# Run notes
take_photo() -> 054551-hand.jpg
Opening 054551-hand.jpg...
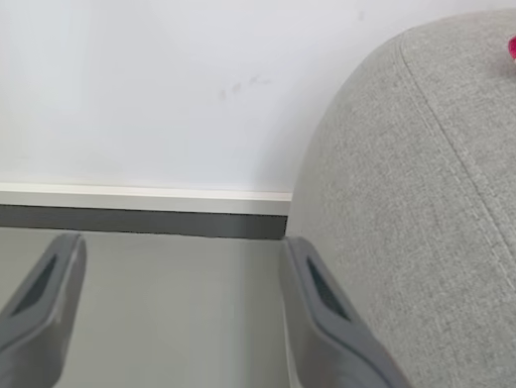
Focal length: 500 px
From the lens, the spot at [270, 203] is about 59.2 cm away.
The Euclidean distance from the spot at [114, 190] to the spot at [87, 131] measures 8.1 cm.
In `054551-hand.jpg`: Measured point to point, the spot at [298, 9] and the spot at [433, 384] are 36.4 cm apart.
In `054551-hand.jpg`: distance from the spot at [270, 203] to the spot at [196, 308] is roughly 15.3 cm
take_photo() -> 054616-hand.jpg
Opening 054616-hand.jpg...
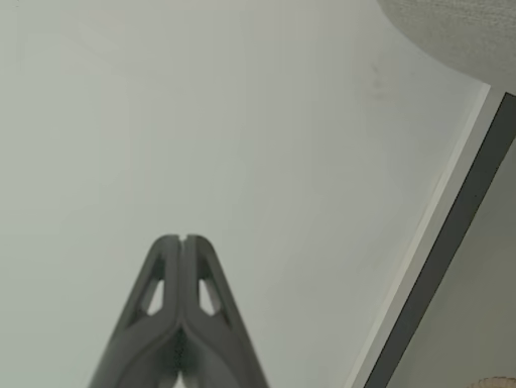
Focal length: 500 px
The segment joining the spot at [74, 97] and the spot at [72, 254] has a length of 20.3 cm.
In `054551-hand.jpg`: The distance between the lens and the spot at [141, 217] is 59.9 cm.
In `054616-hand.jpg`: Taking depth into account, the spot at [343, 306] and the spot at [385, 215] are 15.1 cm apart.
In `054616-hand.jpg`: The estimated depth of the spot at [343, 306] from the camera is 73.8 cm.
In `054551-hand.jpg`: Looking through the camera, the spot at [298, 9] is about 45.5 cm away.
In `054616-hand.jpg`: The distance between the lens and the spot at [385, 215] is 69.0 cm.
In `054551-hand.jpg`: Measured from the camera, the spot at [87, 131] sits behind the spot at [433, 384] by 34.8 cm.
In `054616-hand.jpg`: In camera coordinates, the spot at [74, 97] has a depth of 53.3 cm.
